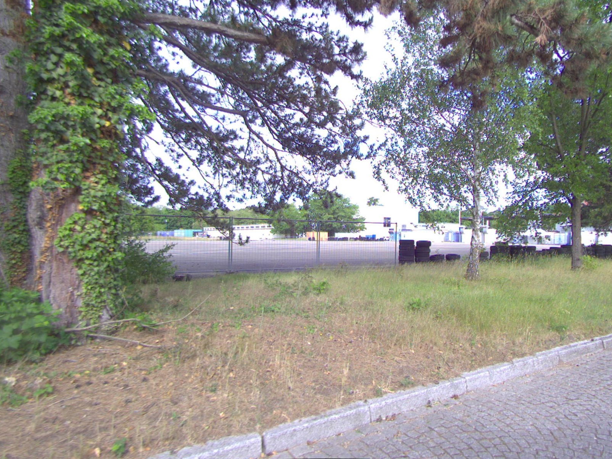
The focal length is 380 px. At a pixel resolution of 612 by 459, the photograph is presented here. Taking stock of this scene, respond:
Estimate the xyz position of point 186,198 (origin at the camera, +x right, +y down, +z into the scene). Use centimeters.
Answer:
(-355, -89, 1162)

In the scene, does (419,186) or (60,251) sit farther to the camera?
(419,186)

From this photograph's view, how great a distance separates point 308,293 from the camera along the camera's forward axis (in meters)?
6.81

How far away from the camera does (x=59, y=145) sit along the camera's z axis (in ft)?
12.4

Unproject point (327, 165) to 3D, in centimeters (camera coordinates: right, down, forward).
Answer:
(70, -198, 1208)

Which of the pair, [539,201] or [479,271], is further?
[539,201]

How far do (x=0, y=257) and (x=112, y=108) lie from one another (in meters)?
3.00

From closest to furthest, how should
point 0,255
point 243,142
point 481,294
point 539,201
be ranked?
point 0,255 → point 481,294 → point 243,142 → point 539,201

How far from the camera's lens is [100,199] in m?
4.10

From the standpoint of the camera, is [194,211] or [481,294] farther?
[194,211]

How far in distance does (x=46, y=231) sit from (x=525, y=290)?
25.3ft

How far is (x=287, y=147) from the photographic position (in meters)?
12.4

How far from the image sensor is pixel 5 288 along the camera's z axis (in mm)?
4479

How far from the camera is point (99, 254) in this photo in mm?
4136

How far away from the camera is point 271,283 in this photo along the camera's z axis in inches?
320

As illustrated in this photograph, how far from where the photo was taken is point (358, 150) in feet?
32.9

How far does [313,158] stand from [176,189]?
4267 mm

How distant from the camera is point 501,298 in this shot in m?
6.10

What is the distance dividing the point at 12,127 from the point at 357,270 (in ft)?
26.8

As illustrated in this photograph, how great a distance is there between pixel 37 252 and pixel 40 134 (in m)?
1.12

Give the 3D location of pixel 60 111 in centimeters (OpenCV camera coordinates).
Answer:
(-237, -109, 383)

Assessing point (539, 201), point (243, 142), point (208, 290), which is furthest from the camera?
point (539, 201)

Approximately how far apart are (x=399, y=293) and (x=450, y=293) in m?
1.02
